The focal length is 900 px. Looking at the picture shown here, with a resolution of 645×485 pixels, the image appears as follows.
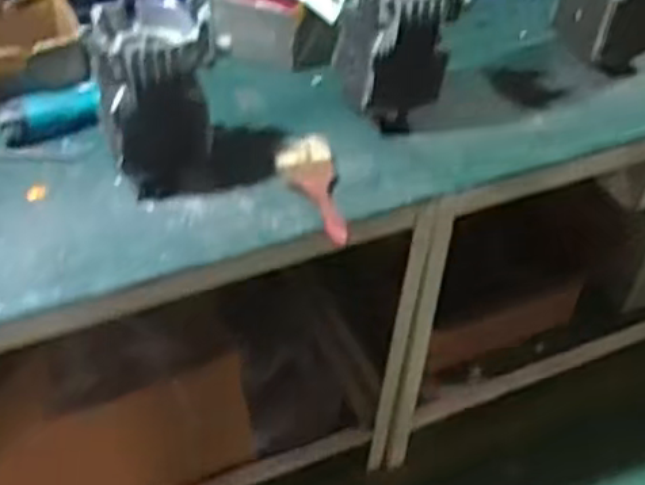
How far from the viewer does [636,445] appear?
1792 millimetres

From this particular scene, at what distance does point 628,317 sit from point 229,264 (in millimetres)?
1176

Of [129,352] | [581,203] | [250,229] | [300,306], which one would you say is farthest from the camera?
[581,203]

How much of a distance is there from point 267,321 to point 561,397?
23.62 inches

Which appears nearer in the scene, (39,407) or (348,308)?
(39,407)

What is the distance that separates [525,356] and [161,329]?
2.709 feet

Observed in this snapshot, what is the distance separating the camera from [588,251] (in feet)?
6.265

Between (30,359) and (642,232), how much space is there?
1.251 meters

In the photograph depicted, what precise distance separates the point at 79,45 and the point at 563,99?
724 mm

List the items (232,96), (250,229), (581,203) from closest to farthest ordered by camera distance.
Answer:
(250,229), (232,96), (581,203)

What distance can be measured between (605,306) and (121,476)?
1094 mm

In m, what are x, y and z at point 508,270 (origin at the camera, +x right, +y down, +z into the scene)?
(0.408, 0.061, 1.962)

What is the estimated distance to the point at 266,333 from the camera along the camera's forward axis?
1.662 meters

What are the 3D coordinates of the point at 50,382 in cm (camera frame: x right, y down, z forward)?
(-42.7, 22.0, 139.6)

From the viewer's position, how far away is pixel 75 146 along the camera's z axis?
1.207 metres

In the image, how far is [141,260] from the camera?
1077mm

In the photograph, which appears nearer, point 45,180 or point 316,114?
point 45,180

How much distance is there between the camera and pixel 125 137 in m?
1.093

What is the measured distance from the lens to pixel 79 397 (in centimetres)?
143.6

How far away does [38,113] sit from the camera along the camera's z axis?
1.215 m

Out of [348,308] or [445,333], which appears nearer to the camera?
[348,308]

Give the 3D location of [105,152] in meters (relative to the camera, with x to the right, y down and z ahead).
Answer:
(-0.292, -0.121, 1.204)

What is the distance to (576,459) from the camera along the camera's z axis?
5.744ft
